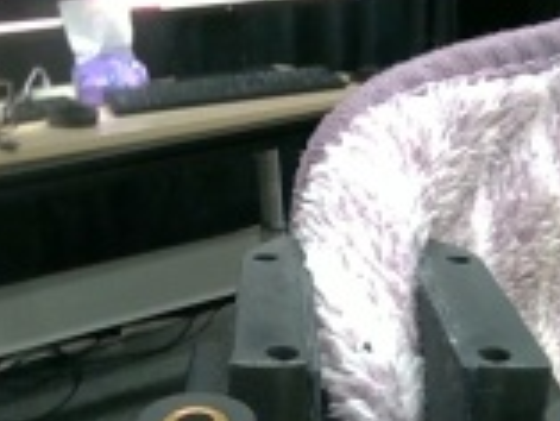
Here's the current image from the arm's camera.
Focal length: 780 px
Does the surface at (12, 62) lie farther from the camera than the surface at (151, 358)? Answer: No.
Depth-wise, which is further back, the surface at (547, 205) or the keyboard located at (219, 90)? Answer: The keyboard located at (219, 90).
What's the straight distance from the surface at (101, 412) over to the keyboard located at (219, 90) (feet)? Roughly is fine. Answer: Roughly 3 ft.
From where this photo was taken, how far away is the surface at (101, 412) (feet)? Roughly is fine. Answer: Roughly 6 ft.
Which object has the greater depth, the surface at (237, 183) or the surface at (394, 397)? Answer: The surface at (237, 183).
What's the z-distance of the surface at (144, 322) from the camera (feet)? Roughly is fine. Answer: Roughly 7 ft.
